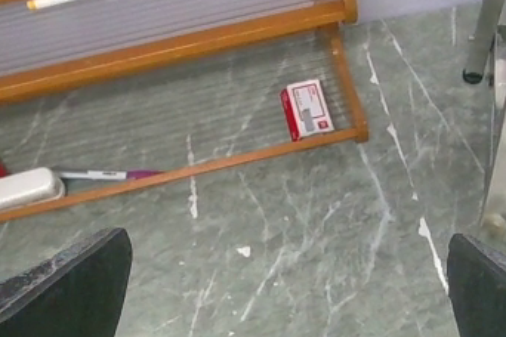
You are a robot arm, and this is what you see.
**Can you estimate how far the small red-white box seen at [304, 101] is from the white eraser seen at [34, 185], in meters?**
0.292 m.

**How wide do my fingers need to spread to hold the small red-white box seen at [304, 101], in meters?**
0.045 m.

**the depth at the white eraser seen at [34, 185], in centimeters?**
58.7 cm.

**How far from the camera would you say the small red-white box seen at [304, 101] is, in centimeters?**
63.0 cm.

